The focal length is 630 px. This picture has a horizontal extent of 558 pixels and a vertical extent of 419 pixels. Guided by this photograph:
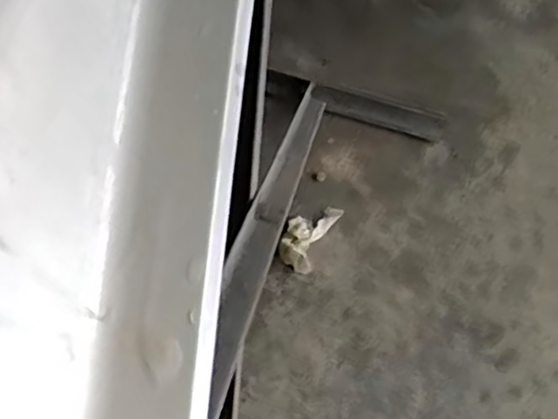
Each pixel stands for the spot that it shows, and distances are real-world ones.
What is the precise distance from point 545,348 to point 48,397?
1.237 m

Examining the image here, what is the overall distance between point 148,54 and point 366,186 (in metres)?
1.187

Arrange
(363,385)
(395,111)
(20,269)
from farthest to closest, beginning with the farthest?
(395,111), (363,385), (20,269)

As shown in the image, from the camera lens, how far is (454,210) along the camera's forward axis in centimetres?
137.6

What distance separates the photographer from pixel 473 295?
130.4 cm

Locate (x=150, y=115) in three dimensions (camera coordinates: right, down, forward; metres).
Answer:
(-0.046, -0.033, 0.227)

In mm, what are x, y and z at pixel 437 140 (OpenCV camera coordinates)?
(352, -152, 1381)

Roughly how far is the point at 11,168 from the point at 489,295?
4.058ft

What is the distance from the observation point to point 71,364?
20.6 centimetres

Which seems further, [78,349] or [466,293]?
[466,293]

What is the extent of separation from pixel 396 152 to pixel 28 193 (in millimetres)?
1276

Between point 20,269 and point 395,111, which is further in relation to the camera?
point 395,111

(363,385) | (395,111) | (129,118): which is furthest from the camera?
(395,111)

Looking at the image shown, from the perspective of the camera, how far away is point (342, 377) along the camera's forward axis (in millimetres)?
1277

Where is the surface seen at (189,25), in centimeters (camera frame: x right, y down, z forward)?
(-3.3, -6.8, 23.8)

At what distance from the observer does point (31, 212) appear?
0.652 feet

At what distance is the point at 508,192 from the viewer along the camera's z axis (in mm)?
1342

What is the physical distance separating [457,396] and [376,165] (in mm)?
525

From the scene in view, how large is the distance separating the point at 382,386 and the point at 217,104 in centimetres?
112.3

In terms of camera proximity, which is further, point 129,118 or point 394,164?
point 394,164

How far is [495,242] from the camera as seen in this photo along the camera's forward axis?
1.371 meters

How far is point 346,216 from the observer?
1.368 metres

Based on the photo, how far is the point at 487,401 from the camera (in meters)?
1.225
